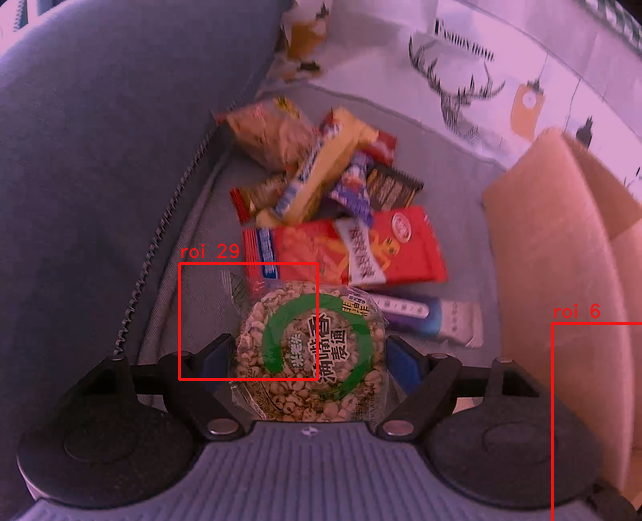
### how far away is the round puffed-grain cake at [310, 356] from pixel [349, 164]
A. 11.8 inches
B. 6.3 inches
B. 6.3 inches

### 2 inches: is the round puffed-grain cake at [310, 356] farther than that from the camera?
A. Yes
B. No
A. Yes

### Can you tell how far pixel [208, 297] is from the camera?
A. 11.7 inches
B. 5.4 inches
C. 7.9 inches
C. 7.9 inches

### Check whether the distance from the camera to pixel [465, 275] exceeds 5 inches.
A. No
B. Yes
B. Yes

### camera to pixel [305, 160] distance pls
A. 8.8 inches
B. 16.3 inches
A. 8.8 inches

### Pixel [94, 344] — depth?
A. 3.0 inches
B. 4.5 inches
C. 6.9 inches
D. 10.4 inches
B. 4.5 inches

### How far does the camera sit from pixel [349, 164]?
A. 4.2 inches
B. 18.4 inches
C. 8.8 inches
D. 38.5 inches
C. 8.8 inches

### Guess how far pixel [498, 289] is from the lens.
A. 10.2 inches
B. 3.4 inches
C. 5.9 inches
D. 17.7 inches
A. 10.2 inches

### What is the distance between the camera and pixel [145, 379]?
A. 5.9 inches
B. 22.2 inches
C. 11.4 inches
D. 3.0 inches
D. 3.0 inches

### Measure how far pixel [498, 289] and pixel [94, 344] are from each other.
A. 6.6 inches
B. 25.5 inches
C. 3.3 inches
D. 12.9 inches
D. 12.9 inches

